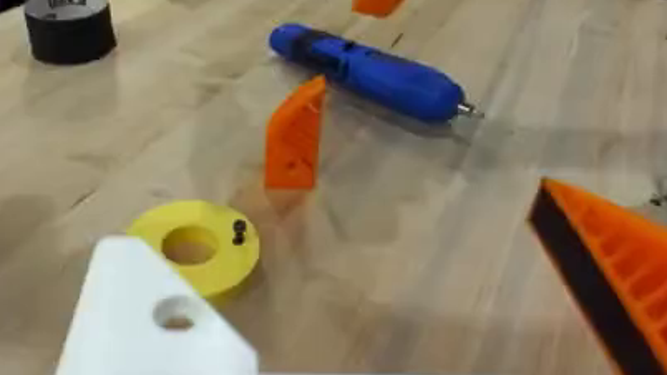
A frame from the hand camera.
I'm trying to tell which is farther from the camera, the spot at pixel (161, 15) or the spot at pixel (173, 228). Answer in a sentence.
Of the spot at pixel (161, 15) and the spot at pixel (173, 228), the one sitting further away is the spot at pixel (161, 15).
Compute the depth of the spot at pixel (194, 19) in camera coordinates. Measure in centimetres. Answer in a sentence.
In camera coordinates, the spot at pixel (194, 19) has a depth of 69.5cm.
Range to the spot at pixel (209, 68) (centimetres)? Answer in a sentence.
Relative to the camera, the spot at pixel (209, 68) sits at a depth of 60.0cm.
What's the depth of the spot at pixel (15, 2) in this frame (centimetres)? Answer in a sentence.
The camera is separated from the spot at pixel (15, 2) by 268.9cm.
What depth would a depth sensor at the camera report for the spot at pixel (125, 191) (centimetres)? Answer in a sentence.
The distance from the camera to the spot at pixel (125, 191) is 43.6cm.
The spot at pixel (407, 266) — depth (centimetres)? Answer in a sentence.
Seen from the camera, the spot at pixel (407, 266) lies at a depth of 41.0cm.
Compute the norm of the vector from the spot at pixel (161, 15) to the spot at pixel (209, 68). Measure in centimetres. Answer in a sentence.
The vector from the spot at pixel (161, 15) to the spot at pixel (209, 68) has a length of 15.0cm.
